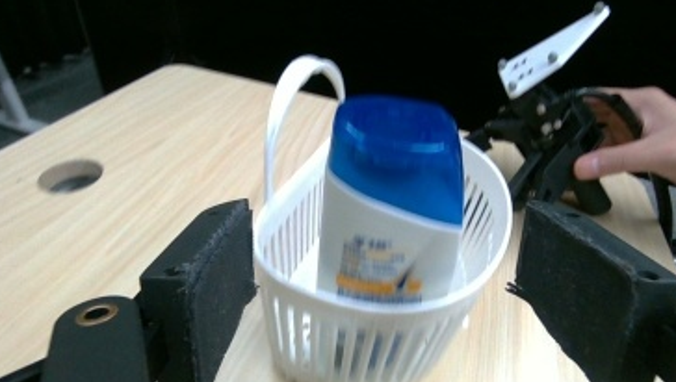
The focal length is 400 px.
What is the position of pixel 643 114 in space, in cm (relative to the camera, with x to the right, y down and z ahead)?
(24.1, -6.1, 30.8)

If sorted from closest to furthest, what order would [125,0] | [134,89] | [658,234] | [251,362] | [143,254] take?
[251,362] → [143,254] → [658,234] → [134,89] → [125,0]

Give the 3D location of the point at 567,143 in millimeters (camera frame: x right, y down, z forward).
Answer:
(174, -36, 299)

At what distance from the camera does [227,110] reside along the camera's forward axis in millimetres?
464

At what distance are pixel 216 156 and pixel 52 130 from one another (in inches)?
6.60

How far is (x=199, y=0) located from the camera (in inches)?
51.21

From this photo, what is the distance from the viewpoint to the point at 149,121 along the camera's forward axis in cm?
43.4

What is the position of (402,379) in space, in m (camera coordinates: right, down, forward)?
(0.033, 0.098, 0.206)

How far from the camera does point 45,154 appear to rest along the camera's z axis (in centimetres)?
37.6

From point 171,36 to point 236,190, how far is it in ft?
4.127

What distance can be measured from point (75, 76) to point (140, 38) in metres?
0.732

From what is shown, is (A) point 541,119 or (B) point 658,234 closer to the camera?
(A) point 541,119

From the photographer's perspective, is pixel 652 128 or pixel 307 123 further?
pixel 307 123

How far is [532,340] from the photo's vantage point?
264 mm

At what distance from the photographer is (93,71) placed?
76.62 inches

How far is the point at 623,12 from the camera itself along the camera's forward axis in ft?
2.133

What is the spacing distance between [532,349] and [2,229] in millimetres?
387

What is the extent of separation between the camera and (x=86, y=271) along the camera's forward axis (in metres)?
0.280

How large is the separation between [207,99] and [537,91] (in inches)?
13.97

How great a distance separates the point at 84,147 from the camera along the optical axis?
1.276 ft

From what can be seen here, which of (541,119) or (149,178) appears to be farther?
(149,178)

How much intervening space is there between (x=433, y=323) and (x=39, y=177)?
0.354 meters

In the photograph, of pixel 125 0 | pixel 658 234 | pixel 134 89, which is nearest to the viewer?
pixel 658 234
